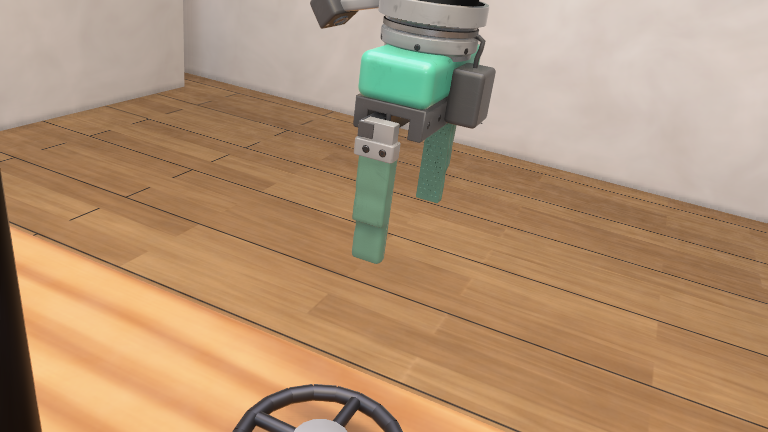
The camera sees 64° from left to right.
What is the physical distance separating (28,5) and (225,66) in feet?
4.547

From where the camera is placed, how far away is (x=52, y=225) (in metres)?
2.157

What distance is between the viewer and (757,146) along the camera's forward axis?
9.620 feet

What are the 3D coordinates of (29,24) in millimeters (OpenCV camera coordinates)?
(-1661, -898, 2859)

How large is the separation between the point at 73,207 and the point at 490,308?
62.28 inches

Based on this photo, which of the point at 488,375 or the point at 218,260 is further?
the point at 218,260

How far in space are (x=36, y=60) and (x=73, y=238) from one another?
1332mm

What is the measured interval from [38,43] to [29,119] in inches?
14.58

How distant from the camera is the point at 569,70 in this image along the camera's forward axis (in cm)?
317.2

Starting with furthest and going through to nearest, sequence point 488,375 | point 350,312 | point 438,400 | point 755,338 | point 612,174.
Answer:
point 612,174 → point 755,338 → point 350,312 → point 488,375 → point 438,400

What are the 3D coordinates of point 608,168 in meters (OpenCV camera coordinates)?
(1.201, -0.254, 3.262)

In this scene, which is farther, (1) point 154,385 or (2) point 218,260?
(2) point 218,260

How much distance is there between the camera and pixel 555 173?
3.307 metres

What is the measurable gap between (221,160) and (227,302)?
1.182 m

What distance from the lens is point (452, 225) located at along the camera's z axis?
8.403 feet

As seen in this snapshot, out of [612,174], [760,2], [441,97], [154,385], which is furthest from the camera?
[612,174]

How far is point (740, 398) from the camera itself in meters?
1.760

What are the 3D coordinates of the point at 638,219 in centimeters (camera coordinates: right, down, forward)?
(119.7, 1.6, 287.0)

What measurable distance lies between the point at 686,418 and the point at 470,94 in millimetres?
1609

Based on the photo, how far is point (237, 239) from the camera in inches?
87.79

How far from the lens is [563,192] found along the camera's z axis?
3.066 m

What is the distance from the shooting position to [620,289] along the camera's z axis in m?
2.248

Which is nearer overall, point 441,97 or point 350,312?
point 441,97
